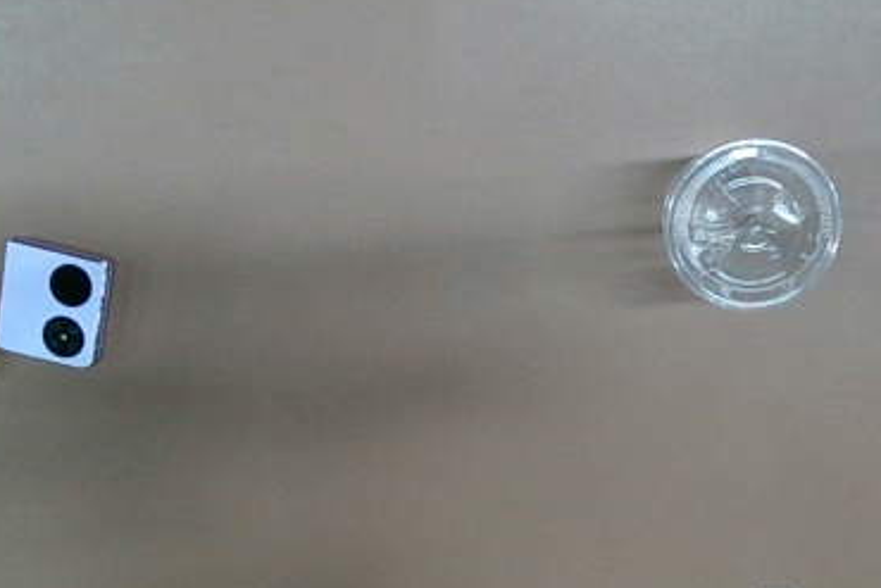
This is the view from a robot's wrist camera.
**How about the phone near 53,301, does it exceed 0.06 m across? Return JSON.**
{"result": true}

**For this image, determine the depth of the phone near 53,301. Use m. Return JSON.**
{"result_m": 0.665}

